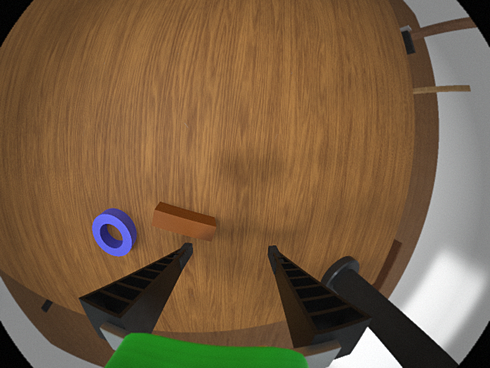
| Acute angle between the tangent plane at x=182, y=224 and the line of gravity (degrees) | 90 |
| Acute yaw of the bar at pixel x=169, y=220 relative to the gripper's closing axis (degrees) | 19 |
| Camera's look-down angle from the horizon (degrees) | 71 |
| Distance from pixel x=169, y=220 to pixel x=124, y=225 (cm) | 5.6 |
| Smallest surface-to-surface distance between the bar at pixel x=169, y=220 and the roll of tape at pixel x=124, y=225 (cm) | 3.3 |
